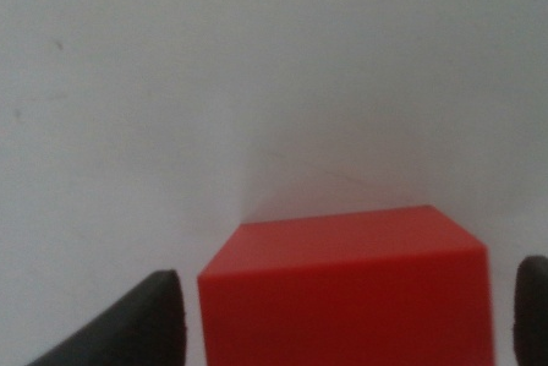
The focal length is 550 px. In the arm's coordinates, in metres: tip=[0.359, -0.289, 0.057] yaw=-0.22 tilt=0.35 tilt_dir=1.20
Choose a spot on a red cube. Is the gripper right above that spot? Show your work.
Red cube: at (343, 307)
Where the gripper would land: (361, 302)
Error right in the picture ≈ -0.005 m
Error up in the picture ≈ 0.004 m
Picture right, in the arm's axes = (cos(yaw), sin(yaw)) = (cos(-0.22), sin(-0.22)) = (0.976, -0.218)
Picture up, in the arm's axes = (-sin(yaw), cos(yaw)) = (0.218, 0.976)
Move = error right · picture right + error up · picture up = -0.005 · (0.976, -0.218) + 0.004 · (0.218, 0.976) = (-0.004, 0.005) m
New position = tip + move = (0.359, -0.289) + (-0.004, 0.005) = (0.355, -0.284) m
Length of the move = √((-0.004)² + 0.005²) = 0.006 m
Lined up (within 0.02 m)? 0.006 < 0.02, so yes
